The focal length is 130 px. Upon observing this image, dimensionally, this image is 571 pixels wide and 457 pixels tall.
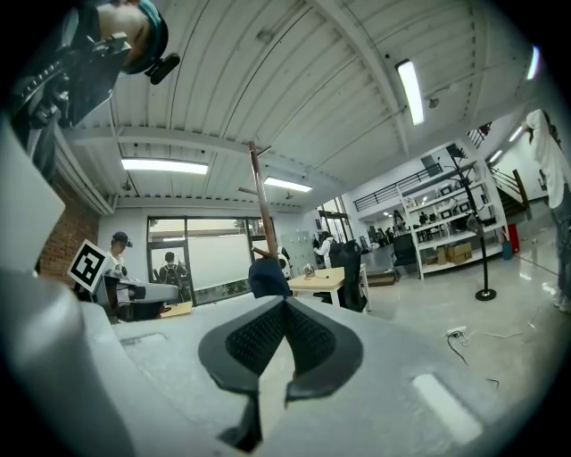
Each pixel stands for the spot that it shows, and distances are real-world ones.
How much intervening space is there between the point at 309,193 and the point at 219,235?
2.86 m

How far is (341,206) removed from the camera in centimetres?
577.0

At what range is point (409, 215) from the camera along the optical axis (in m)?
2.16

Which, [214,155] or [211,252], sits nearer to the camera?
[214,155]

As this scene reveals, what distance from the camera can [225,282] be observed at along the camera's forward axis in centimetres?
314.2

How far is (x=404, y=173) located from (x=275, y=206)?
20.224 ft

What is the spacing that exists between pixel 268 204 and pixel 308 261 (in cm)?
218.4

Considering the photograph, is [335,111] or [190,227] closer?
[335,111]

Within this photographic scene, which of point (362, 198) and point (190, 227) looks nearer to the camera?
point (190, 227)

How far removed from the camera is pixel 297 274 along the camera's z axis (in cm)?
372.2

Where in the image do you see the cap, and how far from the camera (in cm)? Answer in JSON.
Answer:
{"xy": [268, 278], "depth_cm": 40.8}

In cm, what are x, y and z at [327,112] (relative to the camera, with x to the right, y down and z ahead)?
(54.6, -163.1, 149.6)

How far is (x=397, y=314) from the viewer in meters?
1.33

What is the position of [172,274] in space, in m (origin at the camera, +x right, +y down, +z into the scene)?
(-2.606, 1.005, 2.398)

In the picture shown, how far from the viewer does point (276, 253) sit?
512mm

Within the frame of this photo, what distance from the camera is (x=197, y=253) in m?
2.88

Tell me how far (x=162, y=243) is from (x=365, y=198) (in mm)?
7333

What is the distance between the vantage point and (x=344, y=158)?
102.73 inches
